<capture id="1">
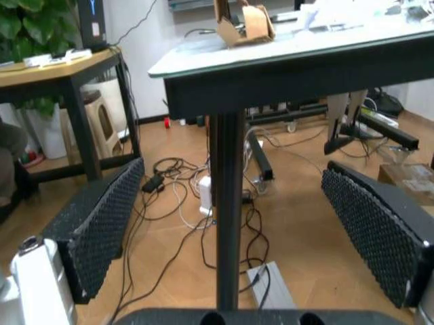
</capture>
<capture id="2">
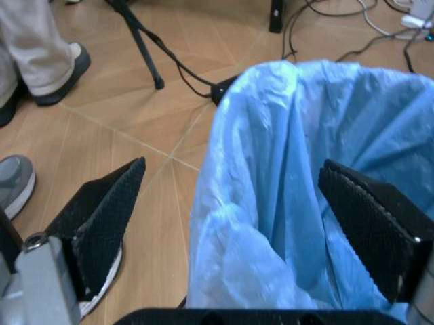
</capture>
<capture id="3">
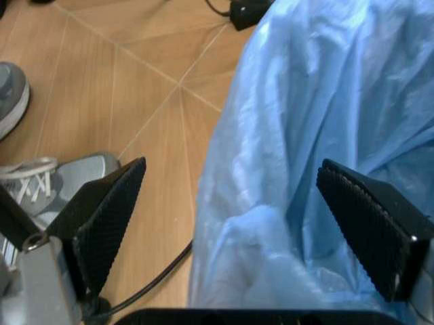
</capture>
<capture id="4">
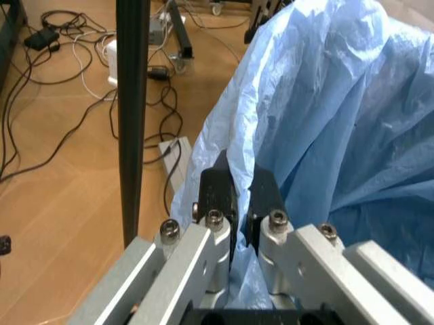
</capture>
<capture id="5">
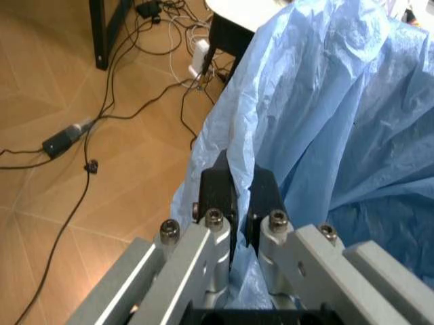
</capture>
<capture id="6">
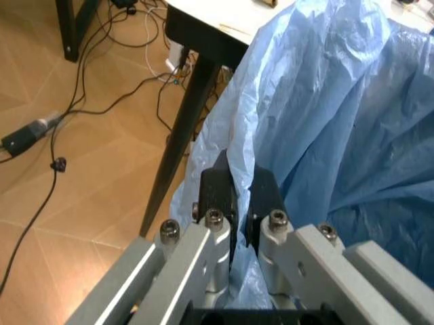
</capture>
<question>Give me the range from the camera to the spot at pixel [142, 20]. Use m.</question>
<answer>Depth: 1.42m.</answer>
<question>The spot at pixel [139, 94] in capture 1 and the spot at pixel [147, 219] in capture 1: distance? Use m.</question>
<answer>Somewhere around 1.57m.</answer>
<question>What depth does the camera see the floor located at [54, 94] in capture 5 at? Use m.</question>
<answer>Roughly 1.02m from the viewpoint.</answer>
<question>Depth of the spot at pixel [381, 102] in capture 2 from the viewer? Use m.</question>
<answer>The camera is 0.22m from the spot at pixel [381, 102] in capture 2.</answer>
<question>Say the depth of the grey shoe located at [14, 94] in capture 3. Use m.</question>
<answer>It's about 0.42m away.</answer>
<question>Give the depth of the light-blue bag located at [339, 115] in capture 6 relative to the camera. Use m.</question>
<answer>Maybe 0.16m.</answer>
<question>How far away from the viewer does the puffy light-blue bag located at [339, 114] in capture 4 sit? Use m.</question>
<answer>The camera is 0.16m from the puffy light-blue bag located at [339, 114] in capture 4.</answer>
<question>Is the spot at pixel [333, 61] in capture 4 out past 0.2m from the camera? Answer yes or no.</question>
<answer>No</answer>
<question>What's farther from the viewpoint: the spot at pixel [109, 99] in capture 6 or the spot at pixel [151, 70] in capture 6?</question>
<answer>My answer is the spot at pixel [151, 70] in capture 6.</answer>
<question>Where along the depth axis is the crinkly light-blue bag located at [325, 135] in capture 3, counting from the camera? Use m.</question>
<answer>About 0.18m from the camera.</answer>
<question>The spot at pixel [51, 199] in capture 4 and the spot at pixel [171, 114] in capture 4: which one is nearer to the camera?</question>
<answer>The spot at pixel [51, 199] in capture 4 is in front.</answer>
